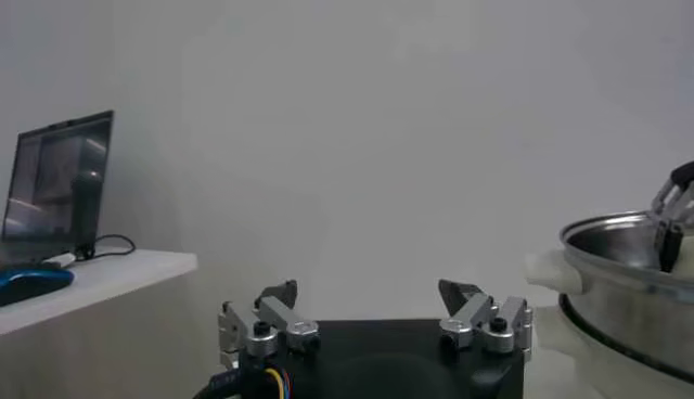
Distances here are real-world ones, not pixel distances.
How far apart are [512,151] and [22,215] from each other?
98.7 centimetres

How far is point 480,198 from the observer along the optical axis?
0.649 m

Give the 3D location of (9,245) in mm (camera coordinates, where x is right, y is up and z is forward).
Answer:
(-706, -88, 731)

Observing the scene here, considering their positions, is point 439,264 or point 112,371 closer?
point 439,264

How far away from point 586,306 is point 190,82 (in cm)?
76.2

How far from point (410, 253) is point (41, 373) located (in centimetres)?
100.3

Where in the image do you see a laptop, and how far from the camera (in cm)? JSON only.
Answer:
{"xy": [59, 184], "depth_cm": 68.3}

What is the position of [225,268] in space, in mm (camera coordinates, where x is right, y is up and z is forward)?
(-272, -142, 772)

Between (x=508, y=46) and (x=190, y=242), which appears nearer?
(x=508, y=46)

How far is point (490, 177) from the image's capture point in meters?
0.640

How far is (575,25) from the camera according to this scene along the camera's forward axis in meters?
0.579

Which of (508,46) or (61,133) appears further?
(61,133)

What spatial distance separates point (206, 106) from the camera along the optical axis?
0.731 meters

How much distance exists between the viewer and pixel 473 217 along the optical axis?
2.153 feet

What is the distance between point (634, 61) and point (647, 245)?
13.31 inches

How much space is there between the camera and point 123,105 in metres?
0.771

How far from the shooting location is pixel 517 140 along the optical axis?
0.622 m

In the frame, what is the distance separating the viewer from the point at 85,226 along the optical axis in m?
0.608
